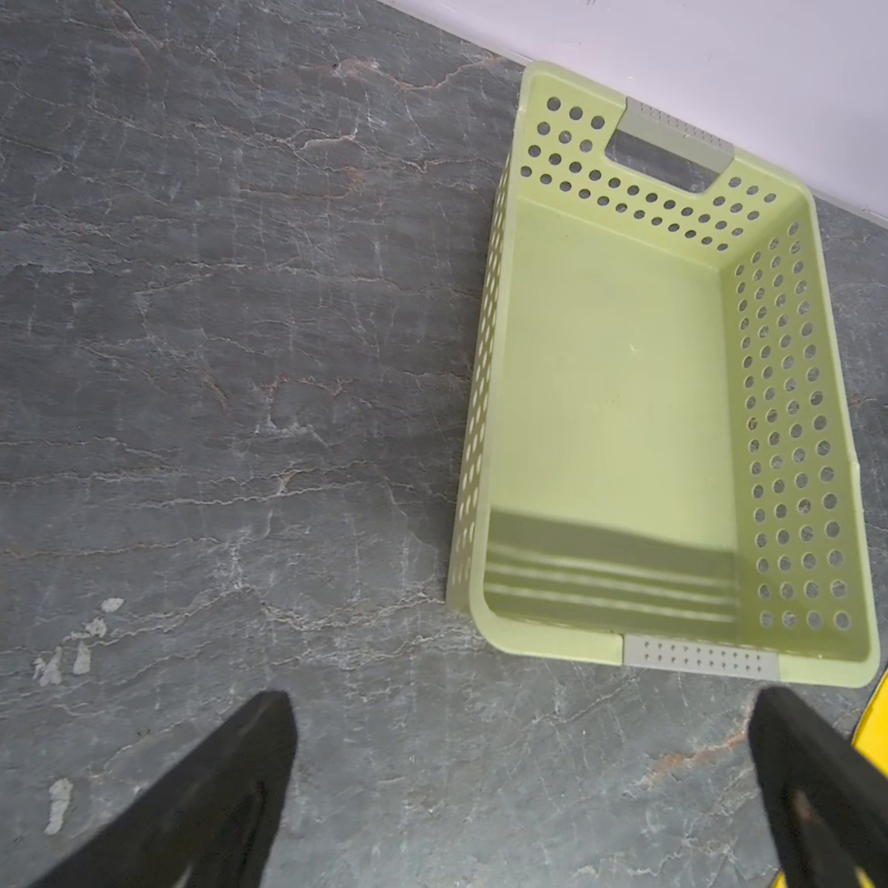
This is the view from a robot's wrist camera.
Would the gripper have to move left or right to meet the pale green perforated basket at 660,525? Looks like right.
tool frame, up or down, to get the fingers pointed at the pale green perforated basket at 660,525 You'd move down.
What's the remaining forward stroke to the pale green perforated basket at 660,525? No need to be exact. I'd say 20 cm.
